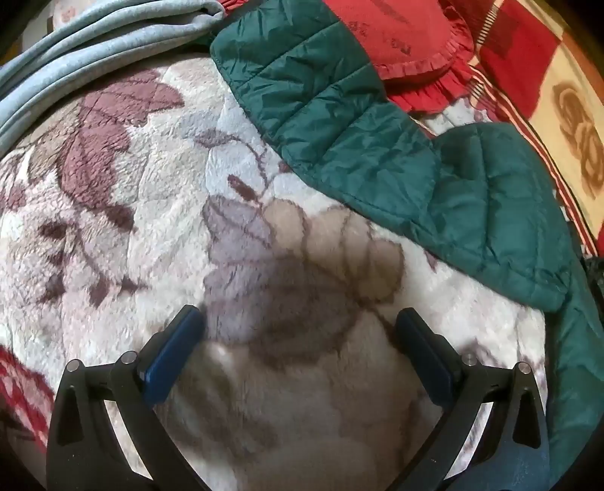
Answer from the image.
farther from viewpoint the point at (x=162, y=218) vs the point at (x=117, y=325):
the point at (x=162, y=218)
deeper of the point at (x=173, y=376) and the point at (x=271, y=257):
the point at (x=271, y=257)
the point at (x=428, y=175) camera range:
13.4 centimeters
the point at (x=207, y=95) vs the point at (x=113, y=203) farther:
the point at (x=207, y=95)
